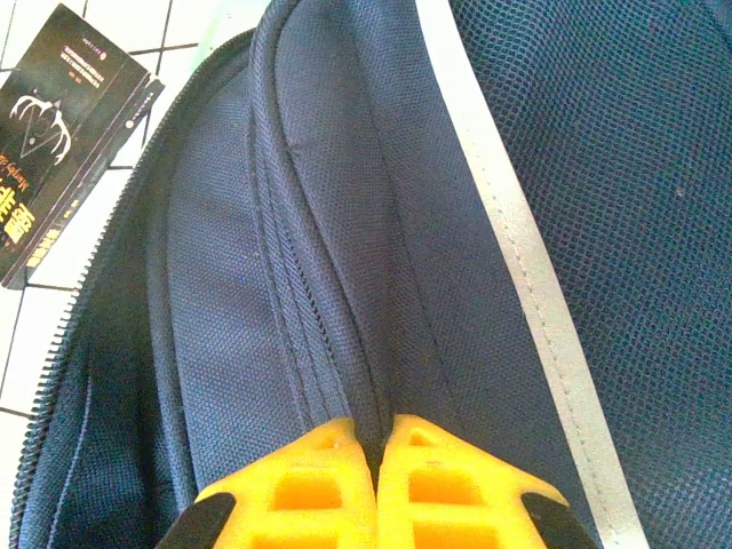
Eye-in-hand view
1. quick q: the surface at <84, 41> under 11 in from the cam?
No.
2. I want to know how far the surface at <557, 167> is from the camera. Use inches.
4.6 in.
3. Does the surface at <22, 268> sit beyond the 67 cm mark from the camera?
No.
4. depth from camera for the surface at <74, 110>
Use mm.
362 mm.
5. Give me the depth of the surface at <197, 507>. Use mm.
61 mm.
